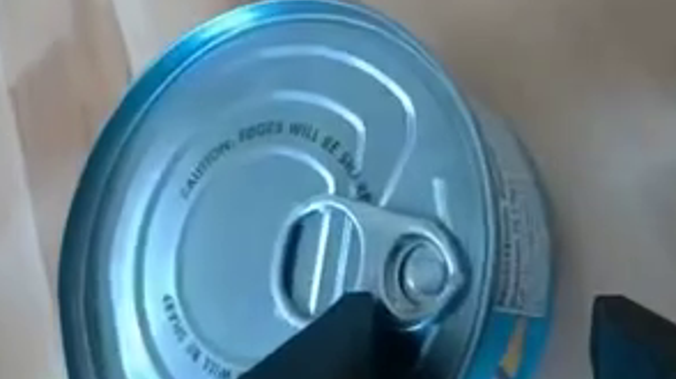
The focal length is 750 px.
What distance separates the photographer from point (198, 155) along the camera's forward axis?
0.424ft

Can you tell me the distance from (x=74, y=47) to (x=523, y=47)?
113 mm

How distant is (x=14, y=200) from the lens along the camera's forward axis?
0.619 ft

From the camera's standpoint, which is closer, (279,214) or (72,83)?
(279,214)

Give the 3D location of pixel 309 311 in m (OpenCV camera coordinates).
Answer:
(-0.004, 0.018, 0.114)

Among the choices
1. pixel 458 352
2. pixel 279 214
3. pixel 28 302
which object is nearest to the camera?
pixel 458 352

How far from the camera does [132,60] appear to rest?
0.177m

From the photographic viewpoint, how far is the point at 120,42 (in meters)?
0.181

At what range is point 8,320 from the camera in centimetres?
18.2

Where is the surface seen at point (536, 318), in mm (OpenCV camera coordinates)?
(30, 19, 108)

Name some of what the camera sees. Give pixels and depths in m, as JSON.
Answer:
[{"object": "loose tin", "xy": [300, 244], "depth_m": 0.116}]

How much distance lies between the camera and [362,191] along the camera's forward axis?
112mm

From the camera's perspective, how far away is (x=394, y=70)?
0.370 feet

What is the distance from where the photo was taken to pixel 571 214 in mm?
118

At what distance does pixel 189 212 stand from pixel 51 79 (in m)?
0.082

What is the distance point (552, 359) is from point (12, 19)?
16.3cm

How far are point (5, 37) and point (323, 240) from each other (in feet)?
0.426

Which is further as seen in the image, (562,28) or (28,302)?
(28,302)
